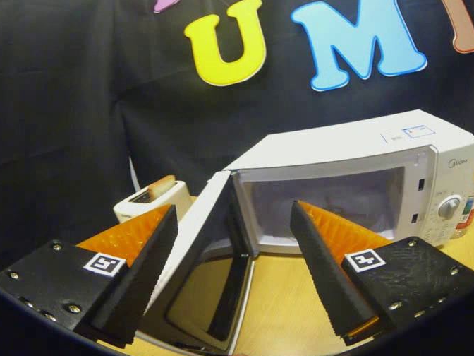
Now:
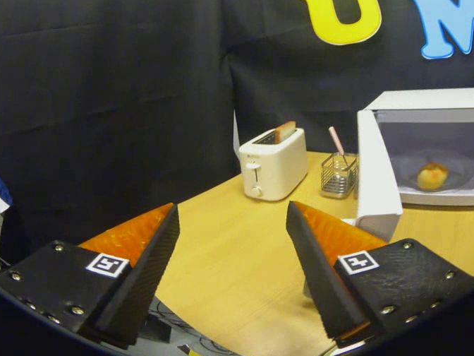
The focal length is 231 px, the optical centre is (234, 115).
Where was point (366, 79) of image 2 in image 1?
[255, 119]
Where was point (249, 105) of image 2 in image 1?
[142, 153]
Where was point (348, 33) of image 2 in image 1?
[231, 72]
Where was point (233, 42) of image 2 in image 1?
[123, 86]
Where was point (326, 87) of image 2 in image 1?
[213, 131]
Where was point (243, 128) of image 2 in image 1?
[141, 175]
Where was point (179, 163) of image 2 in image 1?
[80, 216]
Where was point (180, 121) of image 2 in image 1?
[74, 173]
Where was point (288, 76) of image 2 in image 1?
[175, 120]
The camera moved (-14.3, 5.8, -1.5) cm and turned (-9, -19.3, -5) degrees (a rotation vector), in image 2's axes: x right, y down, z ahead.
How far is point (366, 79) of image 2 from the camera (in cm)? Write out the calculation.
Match in image 1: (255, 119)
Lens distortion: too large to triangulate
Estimated depth ≈ 68.7 cm
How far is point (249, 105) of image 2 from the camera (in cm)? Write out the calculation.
Match in image 1: (142, 153)
Lens distortion: too large to triangulate
Estimated depth ≈ 108.9 cm
